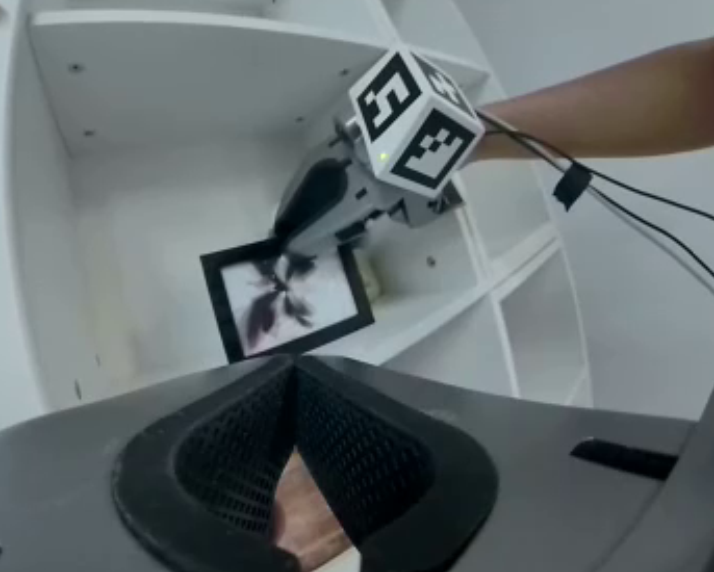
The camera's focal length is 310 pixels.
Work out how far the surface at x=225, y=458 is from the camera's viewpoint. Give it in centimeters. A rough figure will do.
8 centimeters
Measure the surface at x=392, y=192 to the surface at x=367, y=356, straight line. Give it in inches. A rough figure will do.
5 inches
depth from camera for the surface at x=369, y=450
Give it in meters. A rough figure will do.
0.08 meters
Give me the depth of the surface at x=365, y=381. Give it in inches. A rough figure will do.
4 inches
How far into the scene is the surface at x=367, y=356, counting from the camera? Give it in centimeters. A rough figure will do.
27 centimeters
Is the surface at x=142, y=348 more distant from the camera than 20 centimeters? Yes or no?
Yes
